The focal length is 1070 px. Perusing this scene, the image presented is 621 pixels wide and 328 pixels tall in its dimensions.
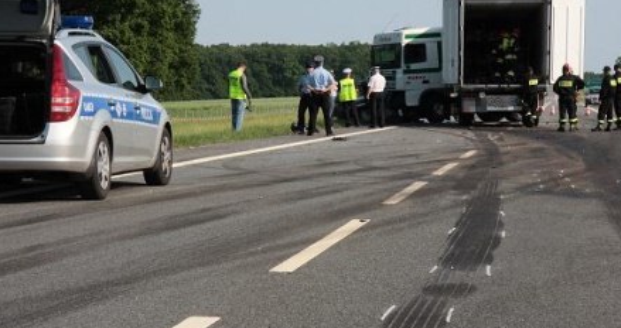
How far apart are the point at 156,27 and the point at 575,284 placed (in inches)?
2057

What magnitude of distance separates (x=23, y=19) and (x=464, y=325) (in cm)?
672

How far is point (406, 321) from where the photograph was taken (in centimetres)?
530

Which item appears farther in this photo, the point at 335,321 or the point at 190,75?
the point at 190,75

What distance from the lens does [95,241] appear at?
7.94 metres

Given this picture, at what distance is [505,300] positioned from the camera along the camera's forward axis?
5.84 meters

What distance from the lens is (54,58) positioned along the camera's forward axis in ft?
33.3

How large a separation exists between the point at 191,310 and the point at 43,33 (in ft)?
18.3

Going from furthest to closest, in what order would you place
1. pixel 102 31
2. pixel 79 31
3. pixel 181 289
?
pixel 102 31 > pixel 79 31 > pixel 181 289

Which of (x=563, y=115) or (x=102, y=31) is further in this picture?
(x=102, y=31)

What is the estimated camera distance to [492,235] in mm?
8306

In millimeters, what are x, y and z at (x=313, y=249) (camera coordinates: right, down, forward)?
(20, 603, 7539)

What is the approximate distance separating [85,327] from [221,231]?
131 inches

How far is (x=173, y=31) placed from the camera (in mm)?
59641

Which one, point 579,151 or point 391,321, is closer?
point 391,321

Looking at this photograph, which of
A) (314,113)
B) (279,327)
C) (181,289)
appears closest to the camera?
(279,327)

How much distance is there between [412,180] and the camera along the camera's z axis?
13103mm

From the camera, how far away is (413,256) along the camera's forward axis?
23.9 feet

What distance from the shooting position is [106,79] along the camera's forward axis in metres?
11.2

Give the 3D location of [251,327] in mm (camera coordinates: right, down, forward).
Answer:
(-287, 789, 5173)

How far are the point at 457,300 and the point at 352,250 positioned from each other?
177cm

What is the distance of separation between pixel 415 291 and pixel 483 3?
76.0 ft

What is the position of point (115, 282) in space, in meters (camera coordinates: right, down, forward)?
(-1.16, 0.70, 6.32)
